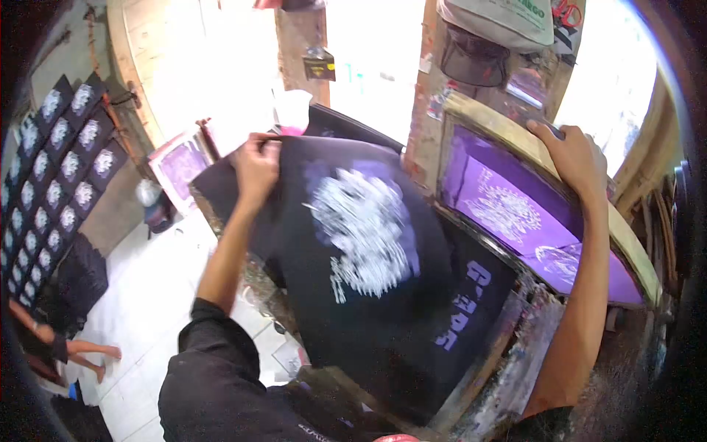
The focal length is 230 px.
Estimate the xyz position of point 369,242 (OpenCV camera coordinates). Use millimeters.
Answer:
(48, 44, 436)

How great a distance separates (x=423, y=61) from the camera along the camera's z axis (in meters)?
0.523

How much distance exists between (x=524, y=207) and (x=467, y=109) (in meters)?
0.197

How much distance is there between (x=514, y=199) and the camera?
1.019 ft

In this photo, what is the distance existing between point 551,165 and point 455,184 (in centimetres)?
26.1

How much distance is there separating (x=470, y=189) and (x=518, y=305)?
41.1cm

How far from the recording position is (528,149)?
0.691 ft

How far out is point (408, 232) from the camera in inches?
17.47

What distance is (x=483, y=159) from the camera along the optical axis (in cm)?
29.9

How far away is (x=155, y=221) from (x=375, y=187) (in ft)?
5.643

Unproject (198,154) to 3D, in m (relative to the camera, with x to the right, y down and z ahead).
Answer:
(-1.054, -0.468, 1.329)

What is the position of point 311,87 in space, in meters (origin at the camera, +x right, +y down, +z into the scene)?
(-0.157, -0.606, 0.901)

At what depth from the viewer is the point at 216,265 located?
1.130ft

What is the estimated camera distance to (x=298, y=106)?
2.637 ft

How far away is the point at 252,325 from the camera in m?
0.988

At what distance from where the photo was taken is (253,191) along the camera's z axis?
1.205 feet

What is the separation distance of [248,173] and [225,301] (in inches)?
9.39

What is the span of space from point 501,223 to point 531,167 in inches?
9.91
